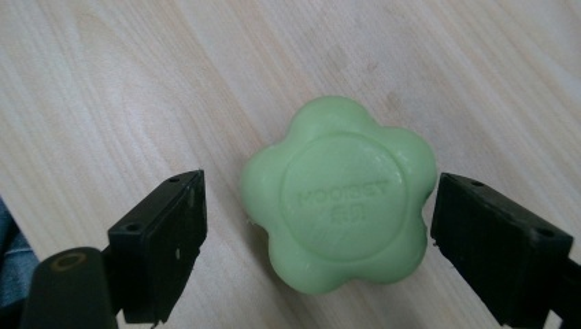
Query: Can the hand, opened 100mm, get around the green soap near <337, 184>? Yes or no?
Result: yes
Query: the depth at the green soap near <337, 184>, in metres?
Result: 0.090
